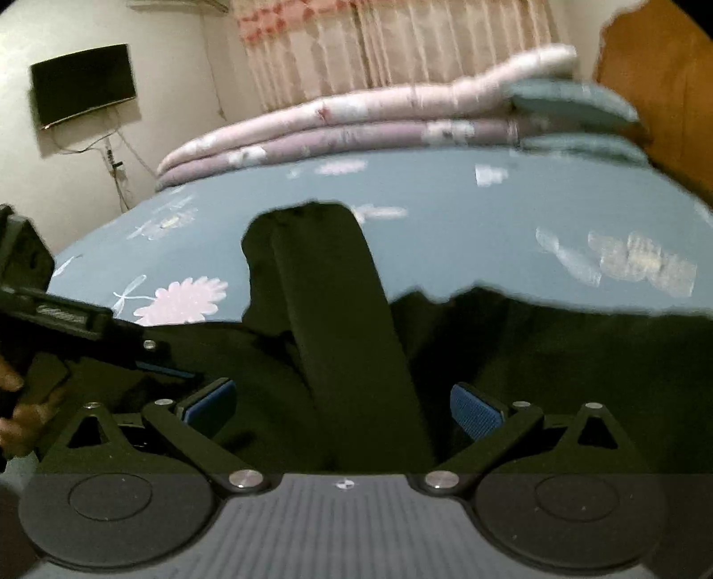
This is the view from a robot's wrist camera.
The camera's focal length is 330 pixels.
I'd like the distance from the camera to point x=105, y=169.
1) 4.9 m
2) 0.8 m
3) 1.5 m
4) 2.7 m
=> 3
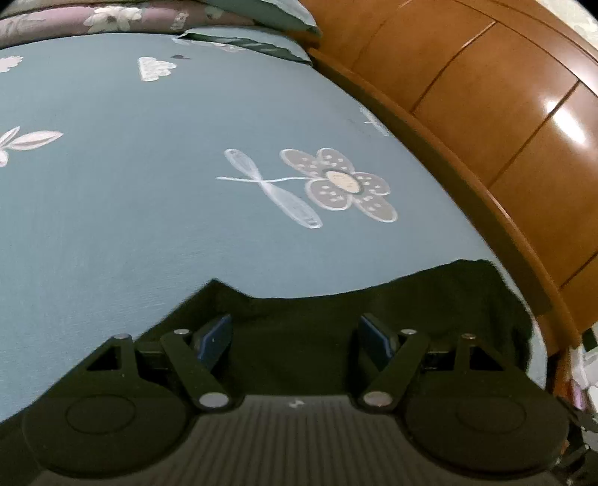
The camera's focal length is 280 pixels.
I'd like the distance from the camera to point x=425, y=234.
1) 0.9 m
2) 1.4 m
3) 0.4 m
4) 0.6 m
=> 3
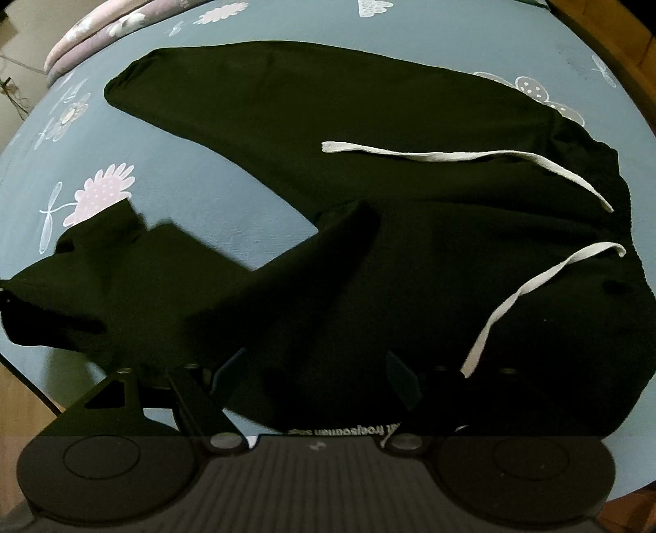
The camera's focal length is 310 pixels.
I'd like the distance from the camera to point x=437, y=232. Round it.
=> 0.2 m.
